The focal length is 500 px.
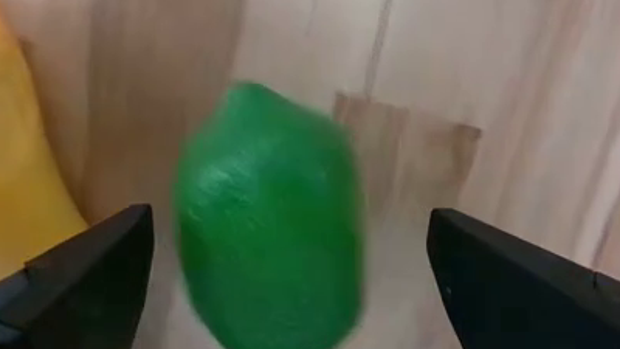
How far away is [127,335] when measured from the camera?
88mm

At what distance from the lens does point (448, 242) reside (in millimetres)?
102

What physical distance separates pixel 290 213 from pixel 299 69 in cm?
6.9

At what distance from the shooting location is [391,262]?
0.541ft

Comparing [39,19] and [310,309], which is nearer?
[310,309]

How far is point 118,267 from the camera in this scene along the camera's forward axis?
0.081 m

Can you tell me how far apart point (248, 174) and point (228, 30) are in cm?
6.9

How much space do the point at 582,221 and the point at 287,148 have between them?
11.7 cm

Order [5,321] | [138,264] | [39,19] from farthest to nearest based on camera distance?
[39,19] > [138,264] > [5,321]

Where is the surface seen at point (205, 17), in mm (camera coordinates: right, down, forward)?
(-31, -46, 141)

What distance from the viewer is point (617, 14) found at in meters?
0.153

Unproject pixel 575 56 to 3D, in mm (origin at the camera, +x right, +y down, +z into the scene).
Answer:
(78, -35, 155)

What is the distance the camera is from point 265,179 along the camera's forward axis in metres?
0.090

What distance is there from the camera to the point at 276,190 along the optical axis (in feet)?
0.296

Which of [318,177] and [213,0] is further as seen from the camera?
[213,0]

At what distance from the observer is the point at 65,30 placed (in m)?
0.138

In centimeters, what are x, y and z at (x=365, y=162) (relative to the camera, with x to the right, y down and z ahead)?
(1.6, -0.4, 15.7)

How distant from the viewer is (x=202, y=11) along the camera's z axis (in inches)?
5.54

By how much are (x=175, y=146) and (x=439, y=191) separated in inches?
3.24

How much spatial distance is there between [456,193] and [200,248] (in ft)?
0.312

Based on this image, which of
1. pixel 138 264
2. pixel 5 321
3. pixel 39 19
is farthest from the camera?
pixel 39 19

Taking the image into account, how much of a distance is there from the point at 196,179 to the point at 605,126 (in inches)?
5.14

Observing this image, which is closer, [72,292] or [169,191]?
[72,292]
